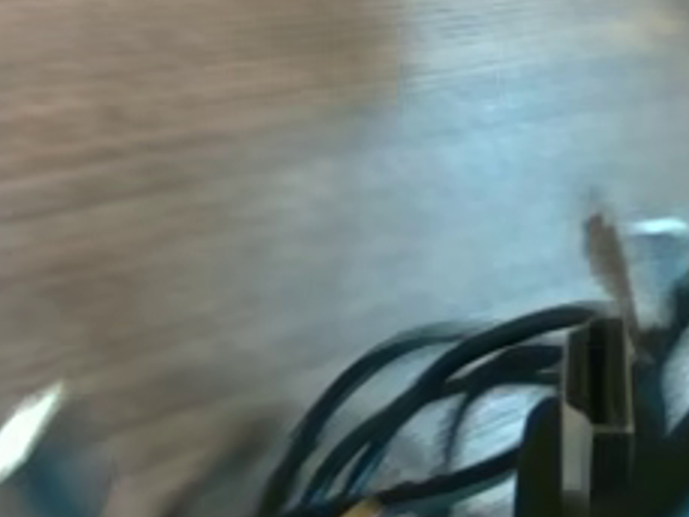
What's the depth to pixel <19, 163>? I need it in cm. 27.8
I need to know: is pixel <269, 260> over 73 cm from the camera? No
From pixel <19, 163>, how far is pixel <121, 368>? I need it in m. 0.061
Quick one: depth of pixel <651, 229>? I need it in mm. 382
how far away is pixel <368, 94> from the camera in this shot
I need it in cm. 32.0
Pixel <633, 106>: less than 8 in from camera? No
